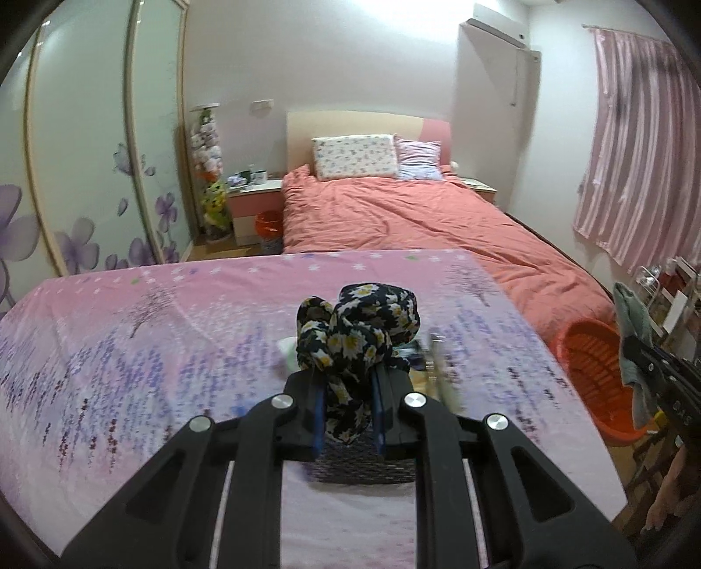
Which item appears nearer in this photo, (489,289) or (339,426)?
(339,426)

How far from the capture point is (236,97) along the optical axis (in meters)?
1.590

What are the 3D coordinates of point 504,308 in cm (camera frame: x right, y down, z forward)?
(25.6, 3.8, 39.3)

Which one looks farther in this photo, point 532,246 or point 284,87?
point 284,87

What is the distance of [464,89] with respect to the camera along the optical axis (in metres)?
1.887

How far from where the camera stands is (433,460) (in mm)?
51

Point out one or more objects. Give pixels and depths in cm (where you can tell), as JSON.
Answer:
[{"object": "basket", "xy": [592, 368]}, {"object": "pink-covered table", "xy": [132, 333], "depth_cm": 30.5}]

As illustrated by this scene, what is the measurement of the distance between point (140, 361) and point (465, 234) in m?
1.374

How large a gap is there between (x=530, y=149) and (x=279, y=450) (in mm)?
3371

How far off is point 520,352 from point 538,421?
11.2 cm

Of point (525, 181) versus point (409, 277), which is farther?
point (525, 181)

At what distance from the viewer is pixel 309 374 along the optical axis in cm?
9.2

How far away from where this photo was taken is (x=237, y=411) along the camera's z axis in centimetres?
24.0

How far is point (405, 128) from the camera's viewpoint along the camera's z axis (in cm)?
197.7

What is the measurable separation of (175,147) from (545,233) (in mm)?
3556

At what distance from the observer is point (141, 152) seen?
3.436ft

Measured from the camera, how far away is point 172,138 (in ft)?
4.717

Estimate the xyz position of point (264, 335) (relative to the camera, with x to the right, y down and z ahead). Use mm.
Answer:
(-110, 65, 332)
